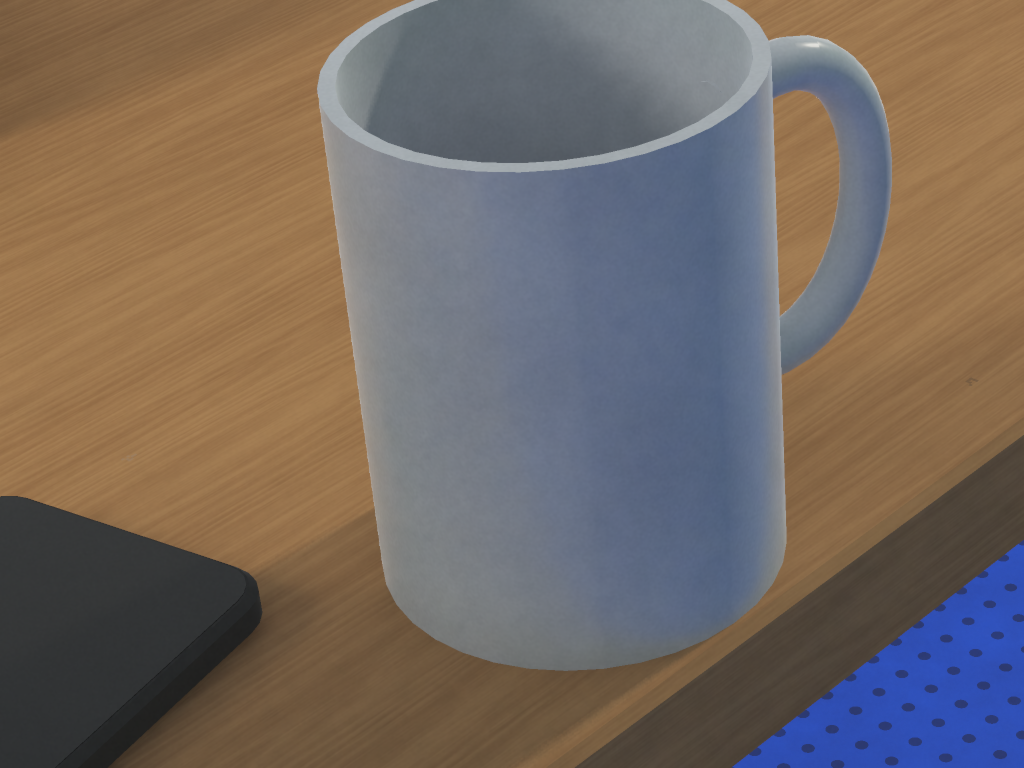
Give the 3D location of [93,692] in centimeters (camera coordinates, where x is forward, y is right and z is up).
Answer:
(44.0, -7.2, -5.3)

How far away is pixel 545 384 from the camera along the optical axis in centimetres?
41.5

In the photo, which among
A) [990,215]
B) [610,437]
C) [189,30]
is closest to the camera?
[610,437]

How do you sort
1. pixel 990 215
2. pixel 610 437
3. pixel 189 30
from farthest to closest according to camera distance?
pixel 189 30, pixel 990 215, pixel 610 437

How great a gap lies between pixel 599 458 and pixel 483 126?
3.03 inches

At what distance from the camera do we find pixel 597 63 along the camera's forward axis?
0.463 metres

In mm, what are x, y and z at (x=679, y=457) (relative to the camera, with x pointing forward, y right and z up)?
(429, 28, -12)

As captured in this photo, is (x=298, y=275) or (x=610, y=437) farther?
(x=298, y=275)

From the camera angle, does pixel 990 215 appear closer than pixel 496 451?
No

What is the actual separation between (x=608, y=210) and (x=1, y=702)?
138mm

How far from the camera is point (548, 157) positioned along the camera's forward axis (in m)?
0.474

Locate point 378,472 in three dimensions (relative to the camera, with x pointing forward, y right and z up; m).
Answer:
(0.452, -0.024, -0.016)

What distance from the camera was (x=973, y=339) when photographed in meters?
0.527

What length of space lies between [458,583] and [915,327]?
0.136m

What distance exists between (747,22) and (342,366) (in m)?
0.142

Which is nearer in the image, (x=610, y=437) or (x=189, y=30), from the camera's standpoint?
(x=610, y=437)

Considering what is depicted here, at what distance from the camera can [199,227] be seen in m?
0.596

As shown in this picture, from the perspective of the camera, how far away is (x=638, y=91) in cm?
46.3

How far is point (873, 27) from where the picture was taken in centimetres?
65.6

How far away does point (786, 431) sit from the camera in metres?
0.504

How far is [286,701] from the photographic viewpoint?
0.447 m

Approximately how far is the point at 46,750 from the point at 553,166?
5.16 inches
